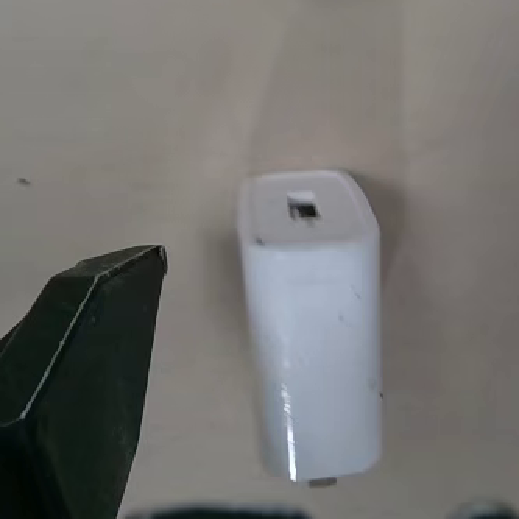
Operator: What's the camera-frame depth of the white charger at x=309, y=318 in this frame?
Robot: Maybe 108 mm.
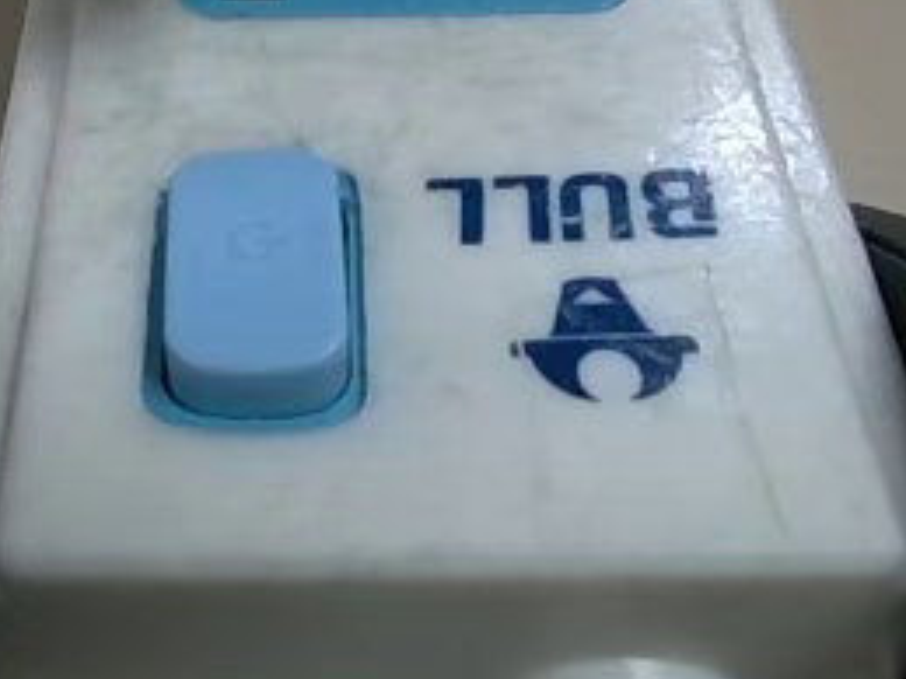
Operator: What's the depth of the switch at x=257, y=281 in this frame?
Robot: Maybe 81 mm.
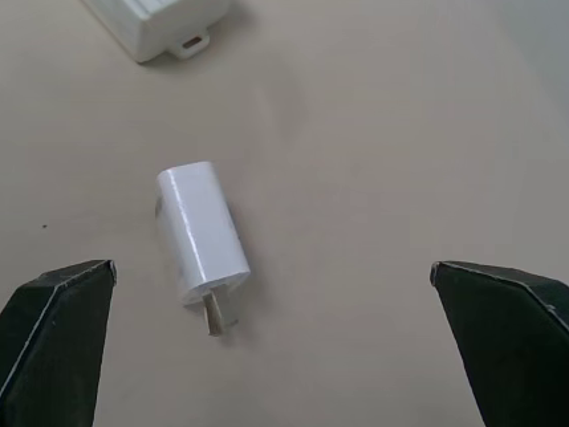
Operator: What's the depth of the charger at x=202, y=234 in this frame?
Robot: Maybe 195 mm.
